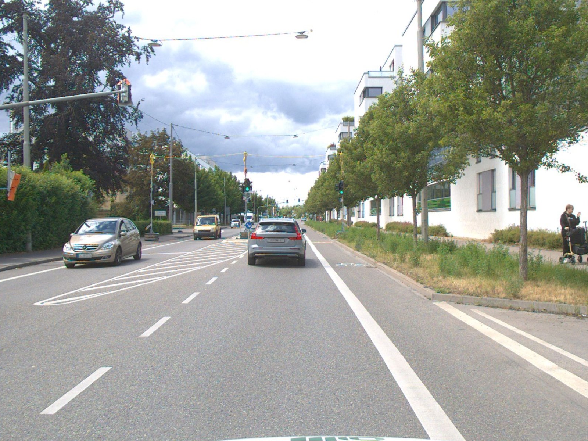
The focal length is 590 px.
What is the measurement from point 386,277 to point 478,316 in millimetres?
6127

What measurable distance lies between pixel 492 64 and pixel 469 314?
4386mm

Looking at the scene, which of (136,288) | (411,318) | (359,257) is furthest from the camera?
(359,257)

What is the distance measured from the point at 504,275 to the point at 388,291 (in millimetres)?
2459

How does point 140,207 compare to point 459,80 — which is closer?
point 459,80

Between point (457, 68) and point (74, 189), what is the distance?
24.3 m

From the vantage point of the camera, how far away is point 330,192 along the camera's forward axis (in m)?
49.9

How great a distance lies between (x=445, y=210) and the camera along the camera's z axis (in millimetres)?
44599

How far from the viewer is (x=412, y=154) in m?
21.8

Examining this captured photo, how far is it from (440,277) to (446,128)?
3.17 m

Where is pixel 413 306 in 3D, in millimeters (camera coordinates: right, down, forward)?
(2107, 1453, 10447)

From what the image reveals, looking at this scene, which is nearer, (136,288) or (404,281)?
(136,288)

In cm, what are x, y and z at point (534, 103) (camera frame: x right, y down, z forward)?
(491, -228, 1198)

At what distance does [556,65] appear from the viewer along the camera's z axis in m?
10.4

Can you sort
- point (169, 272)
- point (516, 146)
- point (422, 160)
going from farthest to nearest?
1. point (422, 160)
2. point (169, 272)
3. point (516, 146)

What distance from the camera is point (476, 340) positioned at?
7.54 m

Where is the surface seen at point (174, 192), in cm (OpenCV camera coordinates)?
(-1287, -289, 6414)

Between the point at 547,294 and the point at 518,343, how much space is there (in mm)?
3603

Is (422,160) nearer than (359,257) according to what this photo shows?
Yes

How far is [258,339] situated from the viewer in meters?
7.53

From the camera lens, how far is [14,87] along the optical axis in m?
46.7

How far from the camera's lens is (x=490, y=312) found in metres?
9.73

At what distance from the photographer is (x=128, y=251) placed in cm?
2122
